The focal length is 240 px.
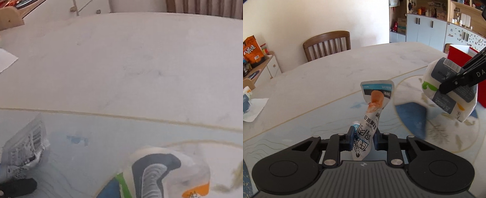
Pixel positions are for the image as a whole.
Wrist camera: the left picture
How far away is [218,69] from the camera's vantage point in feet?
1.118

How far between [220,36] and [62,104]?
0.950 ft

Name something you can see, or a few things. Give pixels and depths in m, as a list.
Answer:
- soft white tissue pack (167,181): 0.108 m
- marble table (199,69): 0.347 m

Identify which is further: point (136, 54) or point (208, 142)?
point (136, 54)

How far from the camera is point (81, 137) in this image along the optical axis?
11.67 inches

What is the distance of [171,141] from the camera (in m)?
0.264

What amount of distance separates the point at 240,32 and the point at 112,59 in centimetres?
24.0

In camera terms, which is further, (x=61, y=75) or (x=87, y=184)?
(x=61, y=75)

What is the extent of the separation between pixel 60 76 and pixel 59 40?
137 mm

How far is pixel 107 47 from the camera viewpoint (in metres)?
0.438

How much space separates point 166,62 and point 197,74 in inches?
2.12

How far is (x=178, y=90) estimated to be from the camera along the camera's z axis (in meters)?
0.322

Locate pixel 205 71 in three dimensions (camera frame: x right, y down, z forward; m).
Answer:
(0.119, -0.043, 0.342)

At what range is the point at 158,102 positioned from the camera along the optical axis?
12.32 inches

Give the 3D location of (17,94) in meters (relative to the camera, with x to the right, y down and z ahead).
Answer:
(-0.180, -0.016, 0.401)

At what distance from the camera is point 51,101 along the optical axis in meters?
0.362

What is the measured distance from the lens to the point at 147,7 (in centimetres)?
115.3
